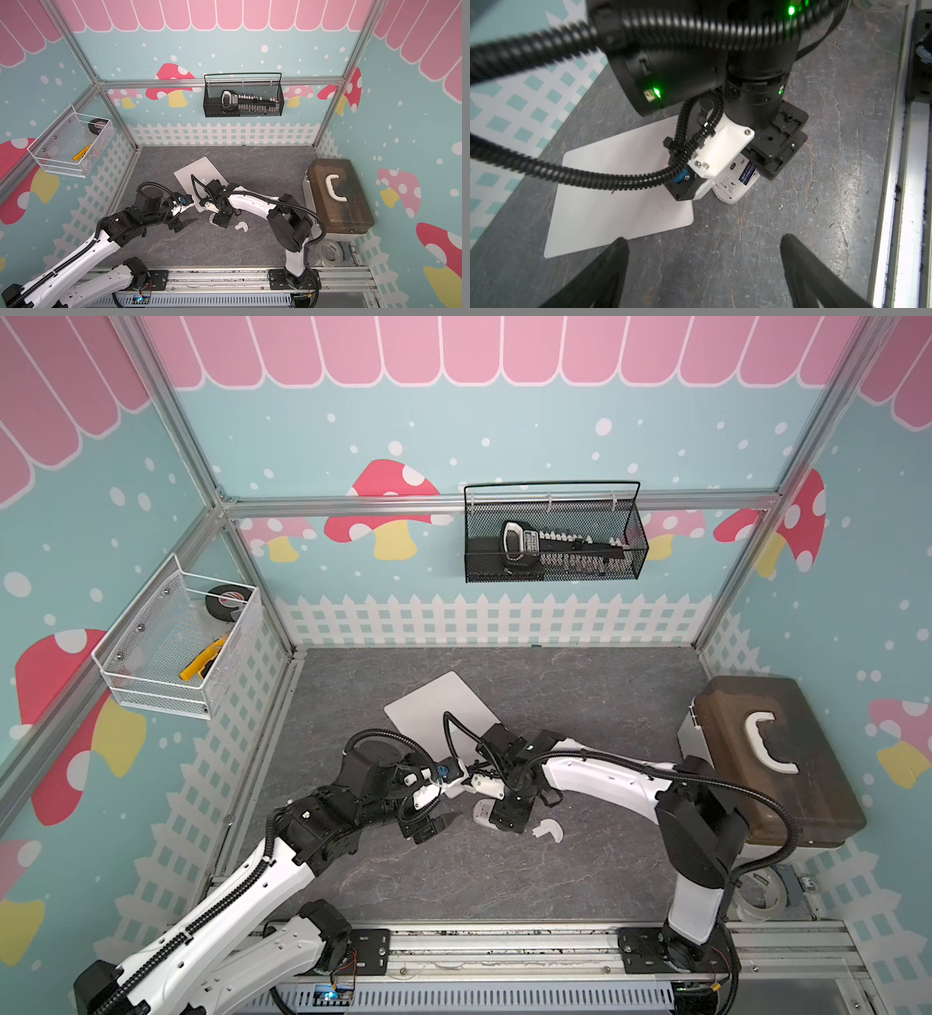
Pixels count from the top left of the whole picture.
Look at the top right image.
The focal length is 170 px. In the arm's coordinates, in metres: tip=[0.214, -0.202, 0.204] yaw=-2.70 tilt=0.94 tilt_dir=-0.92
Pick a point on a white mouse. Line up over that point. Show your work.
White mouse: pixel (732, 187)
Where the gripper would land: (738, 240)
Gap right in the picture ≈ -0.003 m
Gap up in the picture ≈ 0.075 m
Picture right, in the arm's axes = (cos(yaw), sin(yaw)) = (cos(-2.70), sin(-2.70)) = (-0.904, -0.427)
Picture up, in the arm's axes = (-sin(yaw), cos(yaw)) = (0.427, -0.904)
Move = gap right × picture right + gap up × picture up = -0.003 × (-0.904, -0.427) + 0.075 × (0.427, -0.904) = (0.035, -0.067) m
Target = tip + move = (0.214, -0.202) + (0.035, -0.067) = (0.249, -0.269) m
Length of the move = √(0.035² + (-0.067)²) = 0.076 m
Lined up already (within 0.02 m)? 0.076 ≥ 0.02, so no
